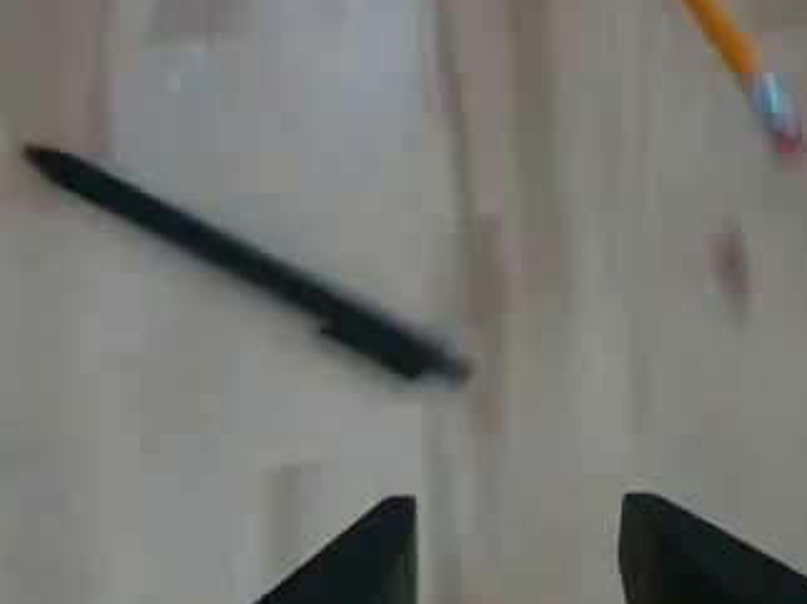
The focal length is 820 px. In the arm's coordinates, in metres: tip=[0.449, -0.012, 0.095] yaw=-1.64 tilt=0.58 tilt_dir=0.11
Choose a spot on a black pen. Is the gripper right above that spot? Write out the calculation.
Black pen: pixel (241, 264)
Going straight down, the gripper lands at: (544, 556)
Offset right in the picture: about -0.082 m
Offset up in the picture: about 0.079 m
Picture right, in the arm's axes = (cos(yaw), sin(yaw)) = (cos(-1.64), sin(-1.64)) = (-0.069, -0.998)
Picture up, in the arm's axes = (-sin(yaw), cos(yaw)) = (0.998, -0.069)
Move = offset right * picture right + offset up * picture up = -0.082 * (-0.069, -0.998) + 0.079 * (0.998, -0.069) = (0.084, 0.076) m
Goal = tip + move = (0.449, -0.012) + (0.084, 0.076) = (0.533, 0.064) m
Length of the move = sqrt(0.084^2 + 0.076^2) = 0.113 m
Lined up (within 0.02 m)? 0.113 >= 0.02, so no
